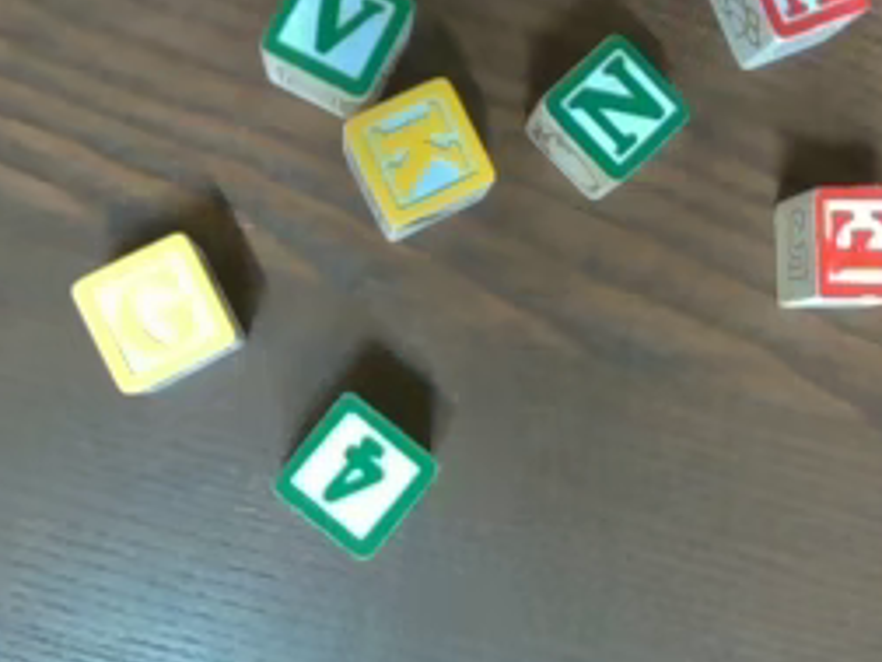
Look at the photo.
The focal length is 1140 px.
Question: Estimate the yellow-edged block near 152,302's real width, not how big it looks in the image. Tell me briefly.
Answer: 3.0 cm, roughly.

